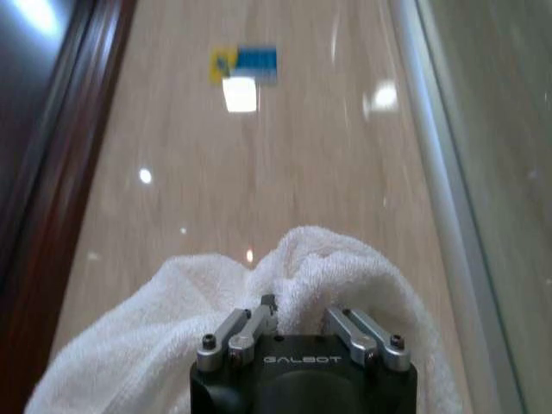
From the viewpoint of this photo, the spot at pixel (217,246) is 29.8 centimetres away.
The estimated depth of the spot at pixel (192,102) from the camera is 36.2 centimetres.
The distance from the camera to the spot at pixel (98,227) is 30.5 centimetres.
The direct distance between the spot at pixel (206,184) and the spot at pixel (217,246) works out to 5.9 centimetres.
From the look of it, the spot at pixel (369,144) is 33.7 centimetres from the camera.
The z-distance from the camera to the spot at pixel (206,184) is 32.2 centimetres.
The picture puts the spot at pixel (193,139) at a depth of 34.3 centimetres.
